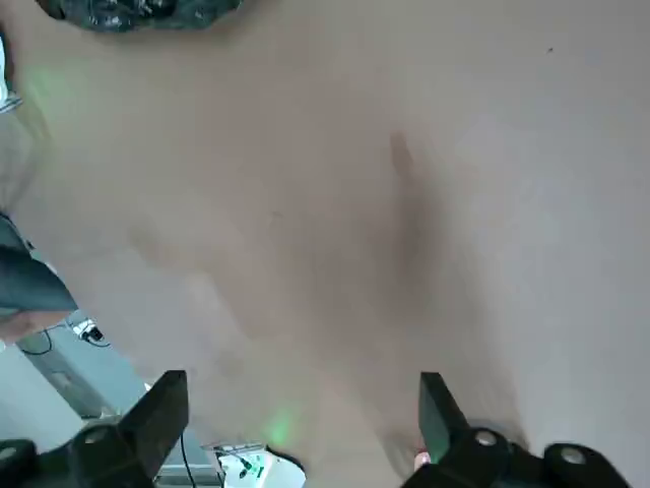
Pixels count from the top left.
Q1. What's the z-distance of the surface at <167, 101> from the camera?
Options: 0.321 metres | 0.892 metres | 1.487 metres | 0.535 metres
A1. 0.535 metres

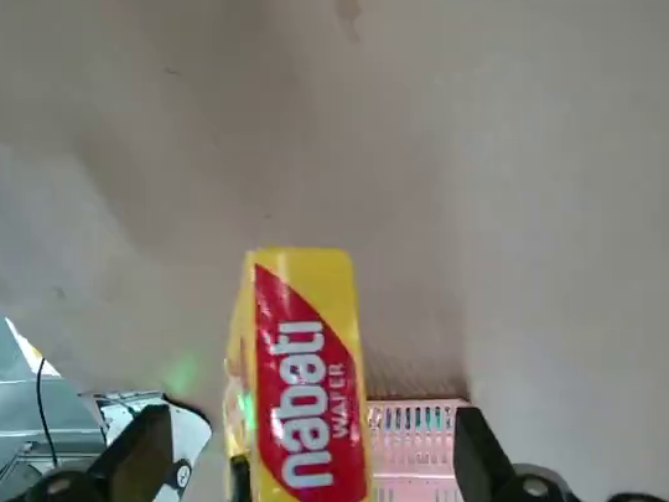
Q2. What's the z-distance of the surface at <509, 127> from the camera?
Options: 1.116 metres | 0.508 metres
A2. 0.508 metres

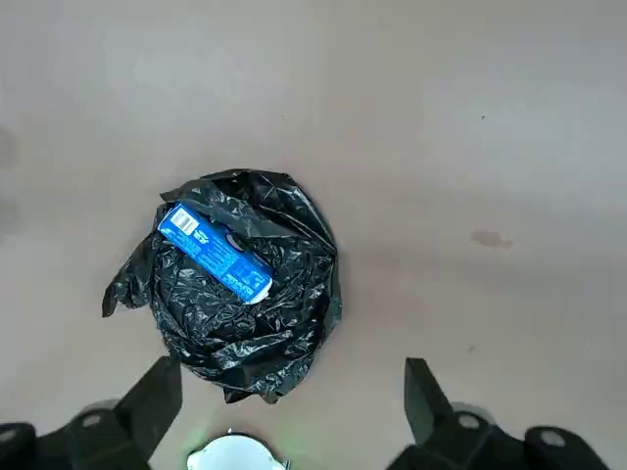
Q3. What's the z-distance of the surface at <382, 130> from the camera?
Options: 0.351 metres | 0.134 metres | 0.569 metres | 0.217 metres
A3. 0.569 metres

